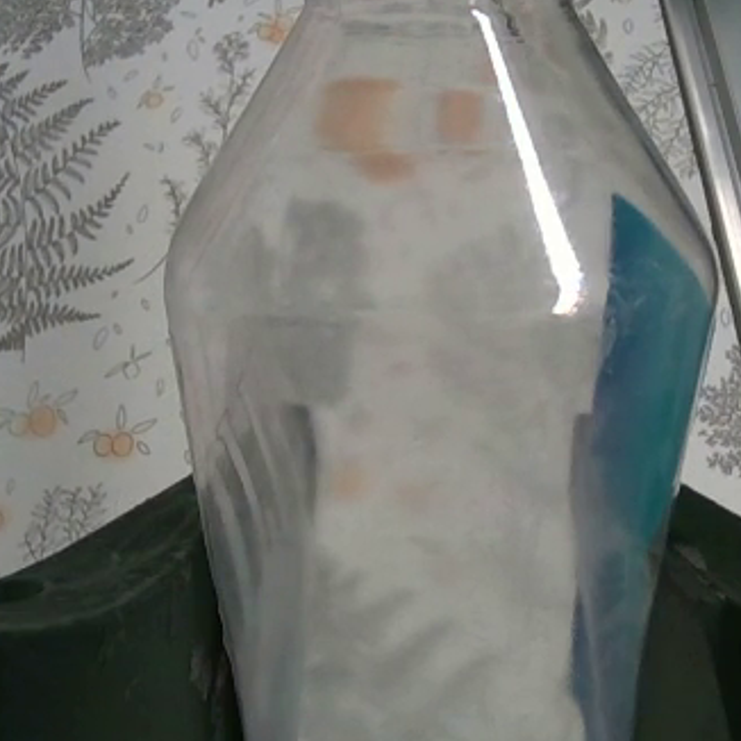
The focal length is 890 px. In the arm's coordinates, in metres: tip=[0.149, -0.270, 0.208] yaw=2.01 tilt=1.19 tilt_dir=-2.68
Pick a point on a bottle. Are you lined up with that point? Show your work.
Bottle: pixel (439, 278)
Where the gripper would land if it went straight down: (442, 427)
Error right in the image ≈ 0.007 m
Error up in the image ≈ -0.003 m
Image right, in the arm's axes = (cos(yaw), sin(yaw)) = (cos(2.01), sin(2.01)) = (-0.425, 0.905)
Image up, in the arm's axes = (-sin(yaw), cos(yaw)) = (-0.905, -0.425)
Move = error right × image right + error up × image up = 0.007 × (-0.425, 0.905) + (-0.003) × (-0.905, -0.425) = (0.000, 0.008) m
New position = tip + move = (0.149, -0.270) + (0.000, 0.008) = (0.149, -0.262) m
Distance to move = √(0.000² + 0.008²) = 0.008 m
Lined up (within 0.02 m)? 0.008 < 0.02, so yes
